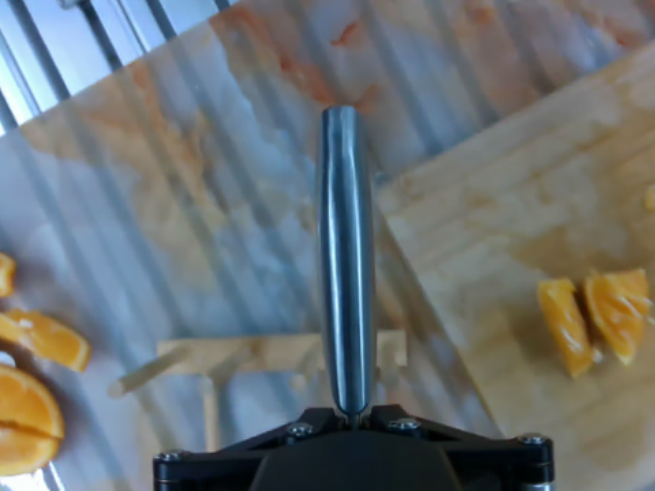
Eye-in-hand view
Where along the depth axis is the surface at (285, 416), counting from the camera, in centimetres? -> 39.2cm
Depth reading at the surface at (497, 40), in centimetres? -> 38.6cm
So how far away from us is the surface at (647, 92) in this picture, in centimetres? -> 36.5cm
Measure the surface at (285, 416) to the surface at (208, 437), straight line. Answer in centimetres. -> 5.1cm
